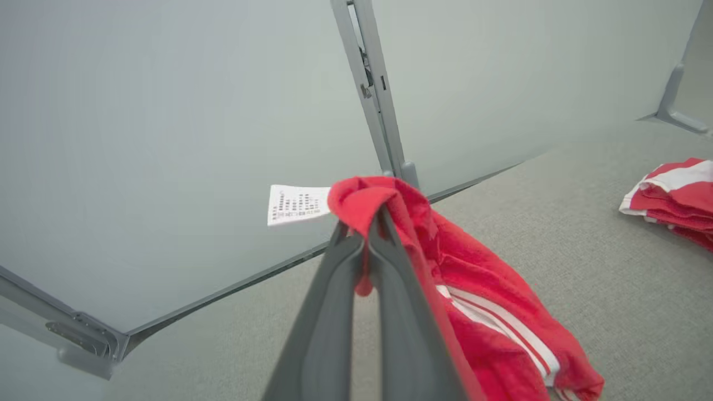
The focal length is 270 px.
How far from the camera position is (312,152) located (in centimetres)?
72.3

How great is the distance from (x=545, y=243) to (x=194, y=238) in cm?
80.6

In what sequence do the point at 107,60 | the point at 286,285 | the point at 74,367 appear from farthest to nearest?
the point at 74,367 > the point at 107,60 > the point at 286,285

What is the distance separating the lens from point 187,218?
715 millimetres

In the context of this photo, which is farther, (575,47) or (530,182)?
(575,47)

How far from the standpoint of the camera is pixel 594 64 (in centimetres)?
80.6

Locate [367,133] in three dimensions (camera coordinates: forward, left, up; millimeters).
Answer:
(739, -34, 158)

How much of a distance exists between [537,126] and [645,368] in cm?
81.7

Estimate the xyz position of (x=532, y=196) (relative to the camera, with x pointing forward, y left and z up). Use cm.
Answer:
(43.0, -28.3, -0.7)

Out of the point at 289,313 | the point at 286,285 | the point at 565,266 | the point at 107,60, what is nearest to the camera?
the point at 565,266

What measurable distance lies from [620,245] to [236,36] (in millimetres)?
724

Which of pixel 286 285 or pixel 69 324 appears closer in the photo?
pixel 286 285

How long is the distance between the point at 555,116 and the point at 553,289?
79.5cm

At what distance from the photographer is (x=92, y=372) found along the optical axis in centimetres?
68.2

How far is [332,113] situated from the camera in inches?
26.91

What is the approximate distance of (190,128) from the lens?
60.7 centimetres

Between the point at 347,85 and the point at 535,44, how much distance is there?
53.5cm

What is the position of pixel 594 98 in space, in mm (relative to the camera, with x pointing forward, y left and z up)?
(876, -798, 312)

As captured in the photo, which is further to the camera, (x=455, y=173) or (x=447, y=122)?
(x=455, y=173)

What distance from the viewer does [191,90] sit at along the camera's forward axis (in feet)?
1.869

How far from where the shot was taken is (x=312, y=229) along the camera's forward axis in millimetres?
850

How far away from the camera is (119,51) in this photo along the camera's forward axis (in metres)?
0.498

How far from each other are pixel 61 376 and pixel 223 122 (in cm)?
74.0
